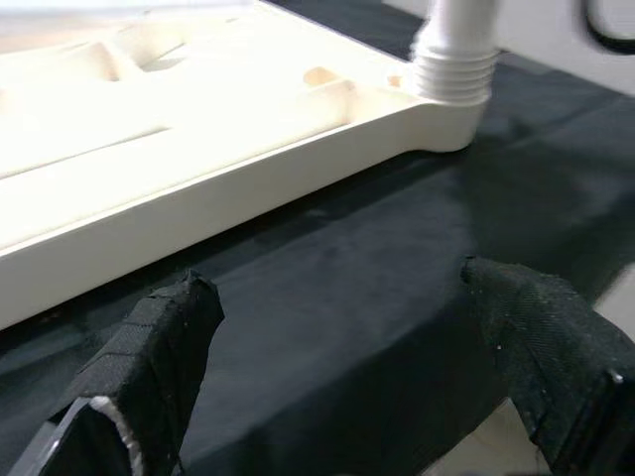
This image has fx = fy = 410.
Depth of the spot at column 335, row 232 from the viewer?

I'd estimate 8.5 in.

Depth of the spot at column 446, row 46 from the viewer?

I'd estimate 9.3 in.

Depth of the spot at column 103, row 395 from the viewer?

I'd estimate 2.3 in.

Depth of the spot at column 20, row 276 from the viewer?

I'd estimate 5.9 in.

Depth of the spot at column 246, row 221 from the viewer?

I'd estimate 8.6 in.

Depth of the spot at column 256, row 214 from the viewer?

I'd estimate 8.4 in.

